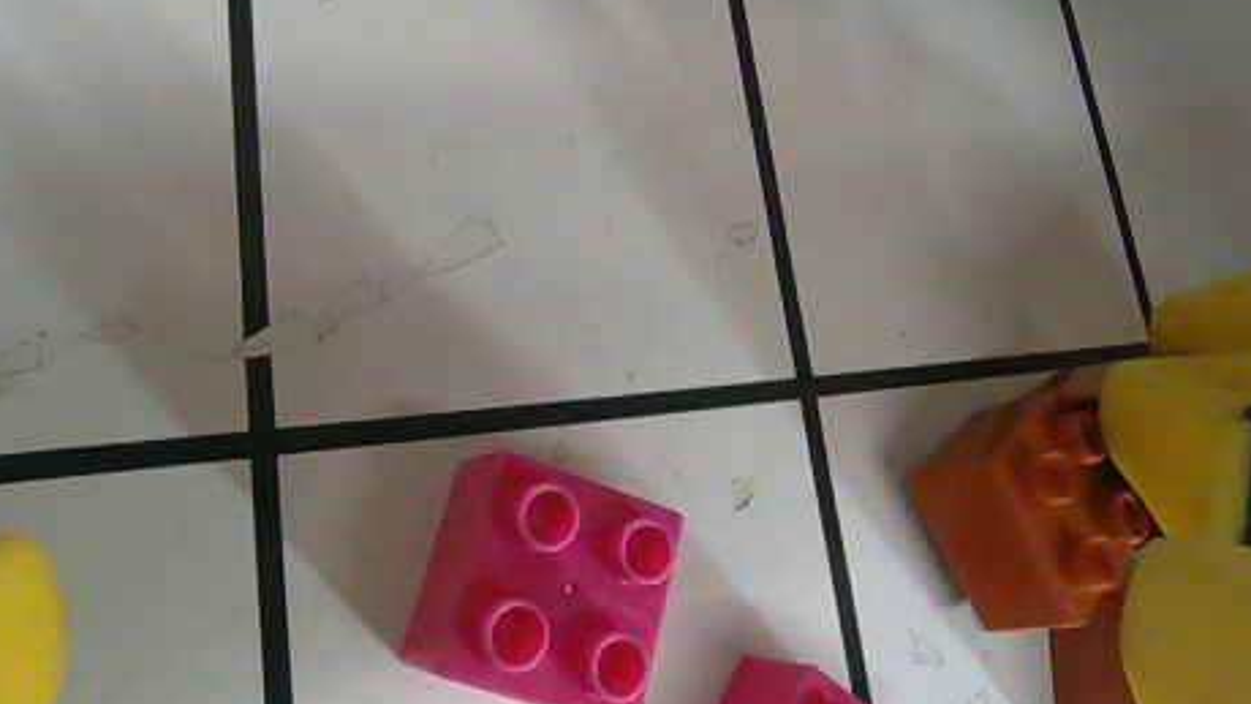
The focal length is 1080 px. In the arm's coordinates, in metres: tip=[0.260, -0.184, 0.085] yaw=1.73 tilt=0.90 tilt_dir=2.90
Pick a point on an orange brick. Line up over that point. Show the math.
Orange brick: pixel (1034, 493)
Going straight down, the gripper lands at: (357, 586)
Offset right in the image ≈ 0.113 m
Offset up in the image ≈ 0.015 m
Image right, in the arm's axes = (cos(yaw), sin(yaw)) = (cos(1.73), sin(1.73)) = (-0.159, 0.987)
Image up, in the arm's axes = (-sin(yaw), cos(yaw)) = (-0.987, -0.159)
Move = offset right × image right + offset up × image up = 0.113 × (-0.159, 0.987) + 0.015 × (-0.987, -0.159) = (-0.033, 0.109) m
Target = tip + move = (0.260, -0.184) + (-0.033, 0.109) = (0.227, -0.075) m
Distance to move = √((-0.033)² + 0.109²) = 0.114 m
Lined up to begin with (within 0.02 m)? 0.114 ≥ 0.02, so no
